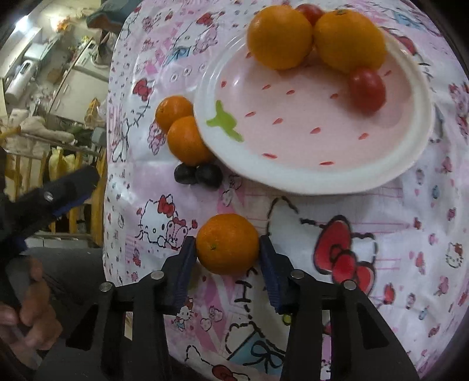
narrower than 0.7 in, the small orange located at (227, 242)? no
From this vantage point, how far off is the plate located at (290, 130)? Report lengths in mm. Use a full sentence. From the lens, the plate located at (290, 130) is about 123 mm away.
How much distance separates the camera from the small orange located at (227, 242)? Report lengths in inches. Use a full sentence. The small orange located at (227, 242) is at a depth of 4.1 in.
